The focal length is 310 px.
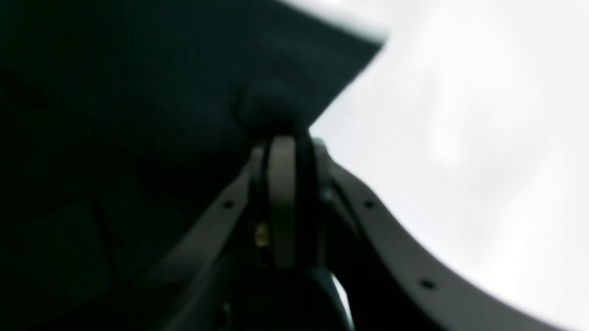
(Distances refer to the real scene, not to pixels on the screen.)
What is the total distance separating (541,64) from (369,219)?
0.214 metres

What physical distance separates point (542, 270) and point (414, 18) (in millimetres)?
188

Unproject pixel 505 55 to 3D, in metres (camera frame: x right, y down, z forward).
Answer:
(0.140, -0.073, 0.203)

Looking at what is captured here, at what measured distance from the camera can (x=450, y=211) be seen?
0.643ft

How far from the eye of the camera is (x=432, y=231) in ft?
0.637

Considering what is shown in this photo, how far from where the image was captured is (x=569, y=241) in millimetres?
202

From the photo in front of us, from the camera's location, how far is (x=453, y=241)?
0.195 meters

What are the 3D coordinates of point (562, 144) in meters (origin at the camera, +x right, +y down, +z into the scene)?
(0.181, -0.014, 0.204)

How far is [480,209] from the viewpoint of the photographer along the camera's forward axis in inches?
7.80

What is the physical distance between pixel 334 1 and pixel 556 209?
0.200 metres

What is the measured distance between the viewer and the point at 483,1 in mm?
202

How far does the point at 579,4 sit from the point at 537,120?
8.7 centimetres

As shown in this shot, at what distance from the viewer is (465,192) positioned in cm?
19.8

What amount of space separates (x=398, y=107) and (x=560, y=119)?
0.115 metres

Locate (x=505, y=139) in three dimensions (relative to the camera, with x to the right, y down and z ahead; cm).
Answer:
(14.0, -1.7, 20.1)

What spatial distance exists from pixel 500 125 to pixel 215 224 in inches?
8.04

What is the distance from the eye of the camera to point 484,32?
202 millimetres

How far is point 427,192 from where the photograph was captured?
0.195 metres
